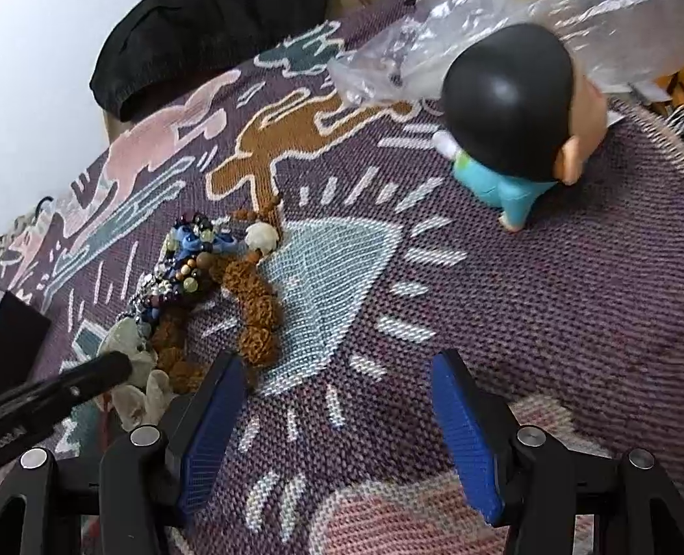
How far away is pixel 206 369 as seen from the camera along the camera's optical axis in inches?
7.88

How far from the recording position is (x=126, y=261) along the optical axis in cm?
31.0

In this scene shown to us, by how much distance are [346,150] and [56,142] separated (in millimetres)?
1851

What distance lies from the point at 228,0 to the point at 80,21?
1.227 metres

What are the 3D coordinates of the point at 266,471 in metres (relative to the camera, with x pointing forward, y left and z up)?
(0.155, 0.032, -0.084)

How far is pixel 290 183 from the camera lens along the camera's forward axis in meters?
0.266

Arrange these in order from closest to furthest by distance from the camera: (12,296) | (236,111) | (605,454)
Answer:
(605,454) < (12,296) < (236,111)

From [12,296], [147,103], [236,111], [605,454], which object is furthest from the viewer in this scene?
[147,103]

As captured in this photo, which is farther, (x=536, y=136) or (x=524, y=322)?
(x=524, y=322)

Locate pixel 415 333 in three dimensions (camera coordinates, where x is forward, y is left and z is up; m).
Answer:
(0.168, -0.031, -0.024)

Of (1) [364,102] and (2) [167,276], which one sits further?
(1) [364,102]

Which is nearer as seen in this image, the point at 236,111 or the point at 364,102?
the point at 364,102

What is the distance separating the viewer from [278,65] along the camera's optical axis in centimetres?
39.3

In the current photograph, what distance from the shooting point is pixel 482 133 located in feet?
0.434

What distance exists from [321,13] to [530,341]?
55.0 cm

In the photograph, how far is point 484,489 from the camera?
68 mm

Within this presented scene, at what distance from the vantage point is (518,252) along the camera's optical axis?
6.55 inches

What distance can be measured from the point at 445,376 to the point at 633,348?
85 millimetres

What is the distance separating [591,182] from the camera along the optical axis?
6.55 inches

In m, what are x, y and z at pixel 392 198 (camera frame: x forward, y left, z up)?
(0.219, -0.028, 0.044)

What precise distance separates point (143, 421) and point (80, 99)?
69.82 inches

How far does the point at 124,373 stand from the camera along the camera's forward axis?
19.1cm
